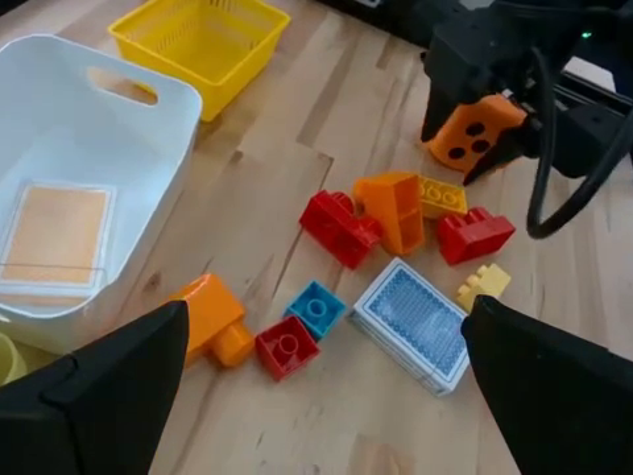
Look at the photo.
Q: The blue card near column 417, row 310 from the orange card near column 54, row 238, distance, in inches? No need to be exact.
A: 10 in.
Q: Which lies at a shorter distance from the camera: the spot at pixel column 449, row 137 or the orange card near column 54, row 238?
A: The orange card near column 54, row 238.
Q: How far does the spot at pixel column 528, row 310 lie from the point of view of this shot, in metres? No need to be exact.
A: 0.39 m.
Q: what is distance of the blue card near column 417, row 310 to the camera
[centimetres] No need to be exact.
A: 33 cm.
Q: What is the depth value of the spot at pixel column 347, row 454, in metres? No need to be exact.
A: 0.28 m.
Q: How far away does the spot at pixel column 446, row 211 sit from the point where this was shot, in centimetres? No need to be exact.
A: 40 cm.
